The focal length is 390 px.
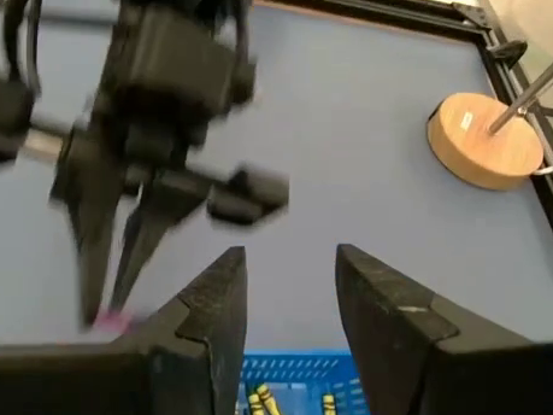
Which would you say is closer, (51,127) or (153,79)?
(153,79)

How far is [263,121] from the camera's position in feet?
1.570

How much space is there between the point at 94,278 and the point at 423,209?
384 mm

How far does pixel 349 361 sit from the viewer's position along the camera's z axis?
1.010ft

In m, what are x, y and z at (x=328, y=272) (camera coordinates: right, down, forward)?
(0.051, 0.064, 0.396)

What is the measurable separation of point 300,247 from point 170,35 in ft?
0.896

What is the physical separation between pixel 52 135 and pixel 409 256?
0.359 m

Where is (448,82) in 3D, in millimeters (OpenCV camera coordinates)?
(259, -188, 604)

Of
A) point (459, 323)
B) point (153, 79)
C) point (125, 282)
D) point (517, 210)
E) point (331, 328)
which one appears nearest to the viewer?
point (459, 323)

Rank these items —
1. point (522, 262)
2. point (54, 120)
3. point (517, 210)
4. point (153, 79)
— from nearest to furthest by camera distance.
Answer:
point (153, 79) < point (54, 120) < point (522, 262) < point (517, 210)

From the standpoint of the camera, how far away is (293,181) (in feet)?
1.451

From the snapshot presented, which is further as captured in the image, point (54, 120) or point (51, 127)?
point (54, 120)

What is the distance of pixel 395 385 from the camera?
0.239 feet

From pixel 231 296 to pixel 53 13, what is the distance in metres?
0.572

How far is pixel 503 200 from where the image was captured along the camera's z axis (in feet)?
1.646

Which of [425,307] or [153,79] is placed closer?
[425,307]

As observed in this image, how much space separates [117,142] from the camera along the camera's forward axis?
188 millimetres

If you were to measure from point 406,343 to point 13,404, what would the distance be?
5.7 cm

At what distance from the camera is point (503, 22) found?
708 mm

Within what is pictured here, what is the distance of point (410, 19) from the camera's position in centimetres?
65.0

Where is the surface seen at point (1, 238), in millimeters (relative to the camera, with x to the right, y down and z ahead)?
(-246, 28, 335)

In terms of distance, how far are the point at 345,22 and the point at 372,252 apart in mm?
403

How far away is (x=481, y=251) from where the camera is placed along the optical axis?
45.3 centimetres
